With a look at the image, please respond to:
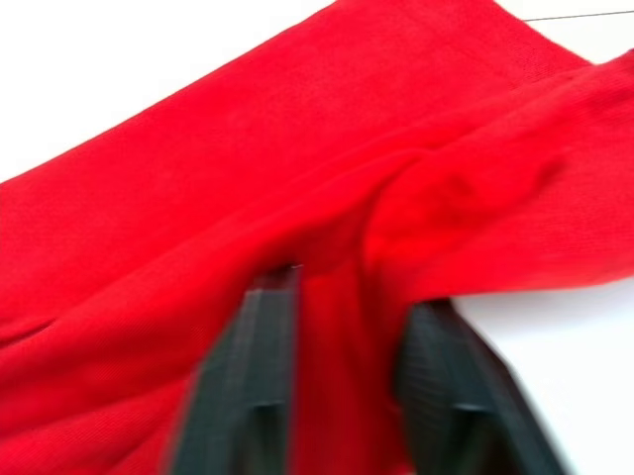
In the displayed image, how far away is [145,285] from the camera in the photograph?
0.303 feet

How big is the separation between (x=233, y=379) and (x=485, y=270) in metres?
0.049

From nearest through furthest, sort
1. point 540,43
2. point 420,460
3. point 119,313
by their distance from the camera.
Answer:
point 420,460 < point 119,313 < point 540,43

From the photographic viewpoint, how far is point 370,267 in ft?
0.287

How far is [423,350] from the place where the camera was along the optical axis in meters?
0.064

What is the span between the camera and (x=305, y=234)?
0.302 feet

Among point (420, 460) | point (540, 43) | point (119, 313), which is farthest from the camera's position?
point (540, 43)

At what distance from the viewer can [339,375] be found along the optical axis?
0.271 ft

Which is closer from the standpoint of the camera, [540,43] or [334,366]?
[334,366]

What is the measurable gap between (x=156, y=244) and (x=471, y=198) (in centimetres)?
8.1

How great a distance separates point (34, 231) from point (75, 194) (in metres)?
0.016

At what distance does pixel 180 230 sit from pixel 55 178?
0.049 metres

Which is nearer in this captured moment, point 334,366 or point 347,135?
point 334,366

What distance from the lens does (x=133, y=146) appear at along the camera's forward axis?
0.400ft

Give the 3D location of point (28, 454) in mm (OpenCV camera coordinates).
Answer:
(-63, 48, 84)

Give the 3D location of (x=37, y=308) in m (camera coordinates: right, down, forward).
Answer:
(-0.076, 0.020, 0.104)

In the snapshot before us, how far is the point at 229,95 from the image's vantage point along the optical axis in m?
0.127

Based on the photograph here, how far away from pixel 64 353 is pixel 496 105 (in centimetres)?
12.5

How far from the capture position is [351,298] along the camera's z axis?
0.291ft

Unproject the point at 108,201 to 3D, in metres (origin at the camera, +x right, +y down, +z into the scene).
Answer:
(-0.064, -0.010, 0.117)

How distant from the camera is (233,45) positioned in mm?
148

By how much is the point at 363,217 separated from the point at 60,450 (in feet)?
0.278
